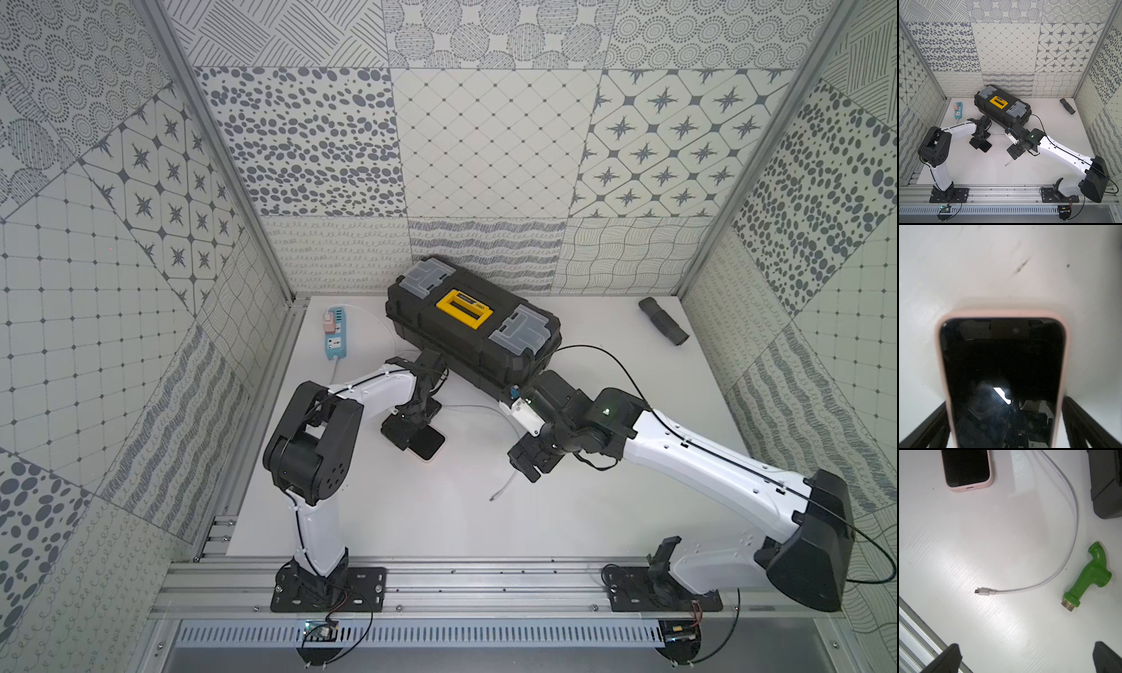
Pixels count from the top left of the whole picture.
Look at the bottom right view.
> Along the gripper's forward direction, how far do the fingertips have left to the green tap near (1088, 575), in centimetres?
13.0 centimetres forward.
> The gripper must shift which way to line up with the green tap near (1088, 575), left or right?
Easy: right.
